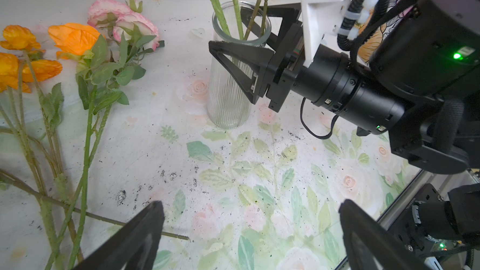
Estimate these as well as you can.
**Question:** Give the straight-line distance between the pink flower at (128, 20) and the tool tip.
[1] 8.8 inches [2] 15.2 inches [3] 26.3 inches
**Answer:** [2]

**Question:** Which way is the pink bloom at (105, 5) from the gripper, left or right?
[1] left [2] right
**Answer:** [1]

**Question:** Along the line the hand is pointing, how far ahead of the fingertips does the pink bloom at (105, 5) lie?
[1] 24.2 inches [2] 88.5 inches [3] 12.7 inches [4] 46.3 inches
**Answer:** [3]

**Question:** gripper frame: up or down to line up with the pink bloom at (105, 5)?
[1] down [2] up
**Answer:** [2]

